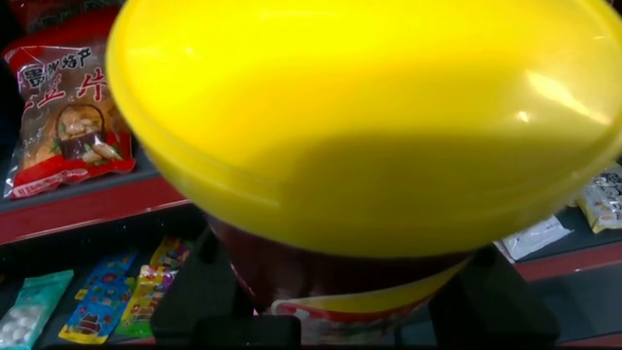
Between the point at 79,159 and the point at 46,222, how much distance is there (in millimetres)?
94

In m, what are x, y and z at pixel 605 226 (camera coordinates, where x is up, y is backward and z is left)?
(-0.087, -0.657, -0.602)

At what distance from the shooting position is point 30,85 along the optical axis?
0.464m

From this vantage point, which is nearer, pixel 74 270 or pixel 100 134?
pixel 100 134

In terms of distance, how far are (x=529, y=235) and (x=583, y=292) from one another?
530 mm

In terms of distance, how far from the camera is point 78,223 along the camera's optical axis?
41.5 cm

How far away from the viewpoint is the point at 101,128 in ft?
1.370

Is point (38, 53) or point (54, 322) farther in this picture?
point (54, 322)

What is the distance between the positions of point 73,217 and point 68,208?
1.3 centimetres

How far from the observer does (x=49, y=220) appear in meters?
0.417

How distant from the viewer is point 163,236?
857 mm

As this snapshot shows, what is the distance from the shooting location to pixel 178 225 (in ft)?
2.820

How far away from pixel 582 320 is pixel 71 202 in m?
1.261

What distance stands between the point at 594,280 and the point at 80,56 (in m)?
1.403

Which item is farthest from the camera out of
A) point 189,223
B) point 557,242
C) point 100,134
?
point 189,223

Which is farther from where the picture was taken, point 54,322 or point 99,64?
point 54,322

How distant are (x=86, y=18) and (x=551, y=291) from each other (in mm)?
1325

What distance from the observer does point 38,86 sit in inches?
17.96

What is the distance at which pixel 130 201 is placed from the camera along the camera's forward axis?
40.3cm

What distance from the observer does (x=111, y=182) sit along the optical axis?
0.404 meters

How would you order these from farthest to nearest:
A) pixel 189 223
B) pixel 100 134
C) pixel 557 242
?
pixel 189 223, pixel 557 242, pixel 100 134

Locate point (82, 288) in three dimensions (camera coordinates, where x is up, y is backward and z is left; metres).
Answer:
(-0.261, -0.786, 0.574)

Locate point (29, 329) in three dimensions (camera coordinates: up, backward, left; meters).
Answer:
(-0.336, -0.736, 0.656)
